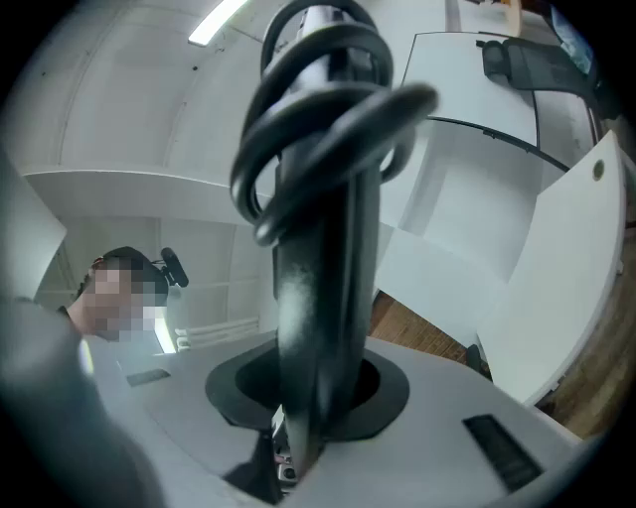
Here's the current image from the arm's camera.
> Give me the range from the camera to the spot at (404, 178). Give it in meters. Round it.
about 0.52 m
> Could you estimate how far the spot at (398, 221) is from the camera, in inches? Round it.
about 22 in
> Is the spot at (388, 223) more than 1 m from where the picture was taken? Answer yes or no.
no
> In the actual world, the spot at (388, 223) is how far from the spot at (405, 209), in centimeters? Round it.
about 9 cm
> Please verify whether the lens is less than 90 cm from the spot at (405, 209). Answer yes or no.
yes
